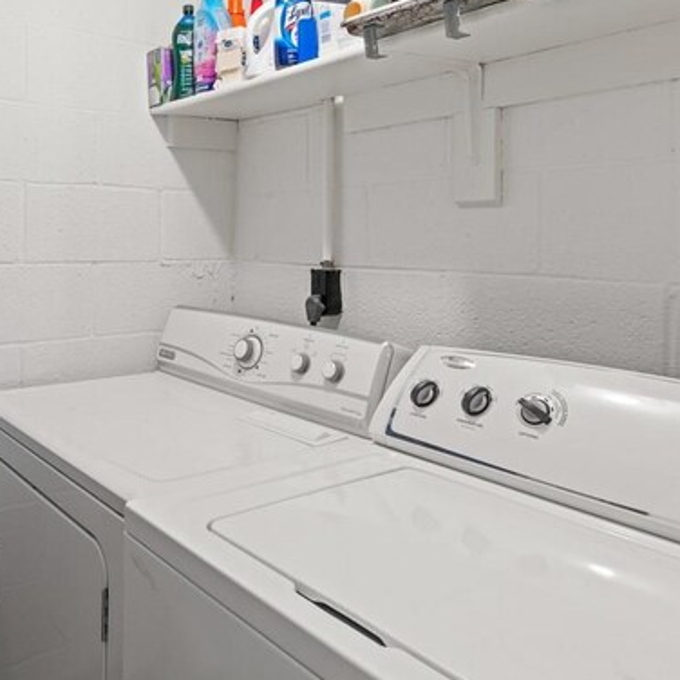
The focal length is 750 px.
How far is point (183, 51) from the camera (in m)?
1.85
